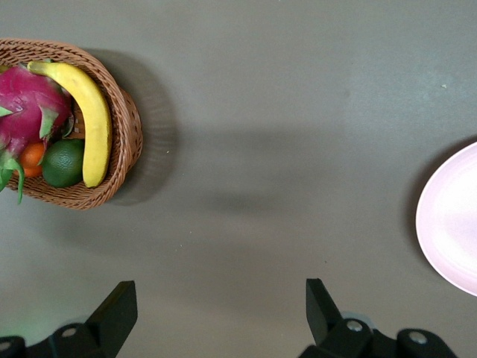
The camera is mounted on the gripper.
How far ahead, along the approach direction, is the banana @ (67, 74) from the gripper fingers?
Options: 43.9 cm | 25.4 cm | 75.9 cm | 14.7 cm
25.4 cm
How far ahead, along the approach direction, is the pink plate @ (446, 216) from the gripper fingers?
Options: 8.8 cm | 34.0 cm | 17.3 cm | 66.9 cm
17.3 cm
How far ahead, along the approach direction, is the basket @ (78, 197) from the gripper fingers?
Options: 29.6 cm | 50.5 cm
29.6 cm
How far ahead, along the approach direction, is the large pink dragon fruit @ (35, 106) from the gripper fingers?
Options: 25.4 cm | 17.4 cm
25.4 cm
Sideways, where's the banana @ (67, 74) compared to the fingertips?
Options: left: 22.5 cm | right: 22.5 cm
left: 22.5 cm
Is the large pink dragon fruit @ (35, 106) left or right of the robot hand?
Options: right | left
left
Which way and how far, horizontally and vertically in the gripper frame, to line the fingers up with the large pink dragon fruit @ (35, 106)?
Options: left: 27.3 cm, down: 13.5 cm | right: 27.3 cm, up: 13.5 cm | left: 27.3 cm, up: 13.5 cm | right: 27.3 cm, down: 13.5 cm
left: 27.3 cm, up: 13.5 cm
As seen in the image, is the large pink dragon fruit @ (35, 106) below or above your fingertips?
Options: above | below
above
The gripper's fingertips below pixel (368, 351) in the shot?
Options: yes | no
no
